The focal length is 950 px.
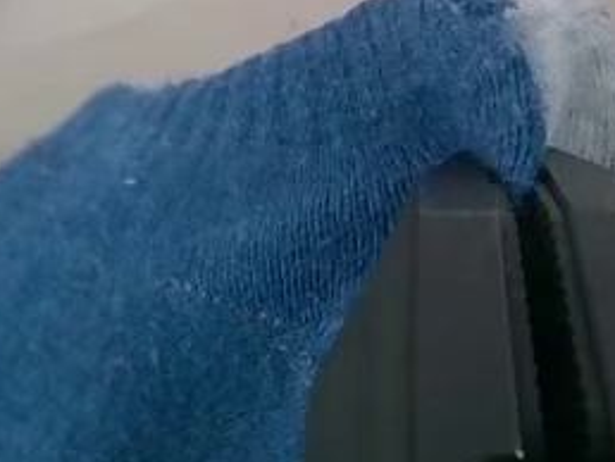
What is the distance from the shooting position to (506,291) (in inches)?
2.74

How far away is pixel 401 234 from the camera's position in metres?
0.076

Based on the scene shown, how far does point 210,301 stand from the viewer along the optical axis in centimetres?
11.2

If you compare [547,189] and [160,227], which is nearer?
[547,189]

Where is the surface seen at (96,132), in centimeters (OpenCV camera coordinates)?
(-2.8, -1.3, 12.9)

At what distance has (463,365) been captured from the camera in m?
0.064

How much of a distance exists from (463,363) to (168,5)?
0.203 m

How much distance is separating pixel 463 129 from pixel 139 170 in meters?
0.044

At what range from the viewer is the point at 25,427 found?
0.364 feet

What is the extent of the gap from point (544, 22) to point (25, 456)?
0.073 metres

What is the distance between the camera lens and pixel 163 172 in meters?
0.118

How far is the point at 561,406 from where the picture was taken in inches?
2.64

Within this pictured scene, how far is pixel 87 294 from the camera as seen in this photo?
116 millimetres

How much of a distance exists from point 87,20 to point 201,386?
0.522 feet

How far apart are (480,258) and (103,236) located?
59mm

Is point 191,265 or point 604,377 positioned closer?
point 604,377

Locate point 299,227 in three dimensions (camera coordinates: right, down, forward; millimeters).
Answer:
(-1, -1, 111)

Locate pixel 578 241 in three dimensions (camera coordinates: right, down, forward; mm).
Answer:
(21, 1, 74)

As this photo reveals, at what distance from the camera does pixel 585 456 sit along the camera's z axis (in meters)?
0.062

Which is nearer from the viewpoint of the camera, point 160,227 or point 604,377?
point 604,377
